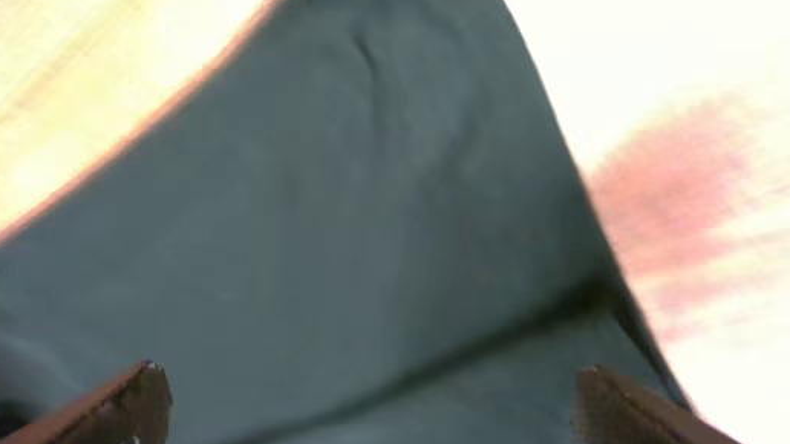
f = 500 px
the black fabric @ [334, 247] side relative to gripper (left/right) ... left
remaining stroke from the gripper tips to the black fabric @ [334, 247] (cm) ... 13
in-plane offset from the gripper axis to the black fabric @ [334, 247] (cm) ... left: 2, down: 4
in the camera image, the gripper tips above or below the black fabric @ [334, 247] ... below
